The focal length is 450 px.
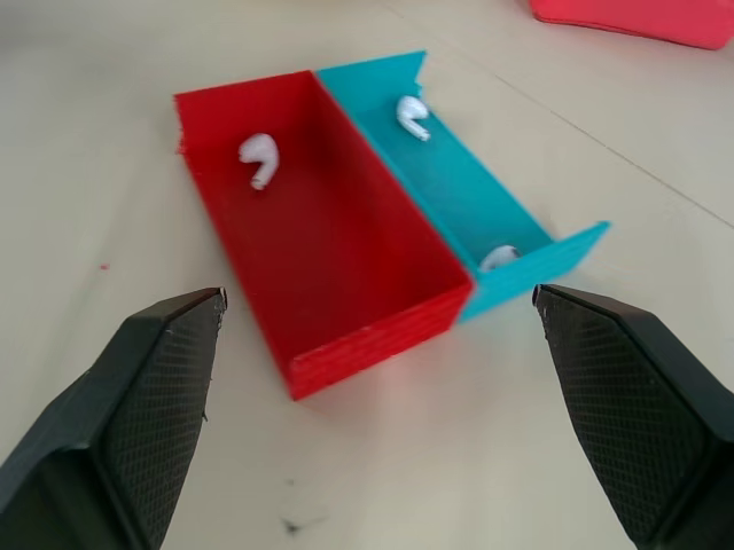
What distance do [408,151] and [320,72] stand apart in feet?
0.228

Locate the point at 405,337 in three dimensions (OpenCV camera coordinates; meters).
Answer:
(0.018, 0.027, 0.185)

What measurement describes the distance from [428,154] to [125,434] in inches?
9.86

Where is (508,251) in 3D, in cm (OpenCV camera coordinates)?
(7.1, -1.0, 21.5)

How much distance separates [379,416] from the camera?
0.181 metres

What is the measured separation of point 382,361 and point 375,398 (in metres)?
0.016

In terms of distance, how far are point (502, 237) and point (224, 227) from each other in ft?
0.479

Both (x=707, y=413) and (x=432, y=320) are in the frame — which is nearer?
(x=707, y=413)

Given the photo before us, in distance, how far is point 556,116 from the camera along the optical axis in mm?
332

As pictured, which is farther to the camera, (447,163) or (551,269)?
(447,163)

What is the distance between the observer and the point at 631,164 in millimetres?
308

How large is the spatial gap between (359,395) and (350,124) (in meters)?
0.135

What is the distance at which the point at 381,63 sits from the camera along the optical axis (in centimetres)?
27.2

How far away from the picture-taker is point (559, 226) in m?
0.260

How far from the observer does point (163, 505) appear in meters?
0.069

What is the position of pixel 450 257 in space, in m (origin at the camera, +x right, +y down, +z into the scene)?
(0.037, -0.006, 0.189)

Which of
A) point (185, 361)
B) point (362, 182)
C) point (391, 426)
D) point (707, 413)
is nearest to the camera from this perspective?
point (707, 413)

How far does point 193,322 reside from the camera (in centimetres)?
8.3

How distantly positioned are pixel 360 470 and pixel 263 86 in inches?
7.55

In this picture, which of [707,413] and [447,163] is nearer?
[707,413]

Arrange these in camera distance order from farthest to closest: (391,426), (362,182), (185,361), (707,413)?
(362,182) > (391,426) > (185,361) > (707,413)

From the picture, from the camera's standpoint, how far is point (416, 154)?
27.8 cm

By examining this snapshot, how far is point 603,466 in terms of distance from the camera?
0.076 meters
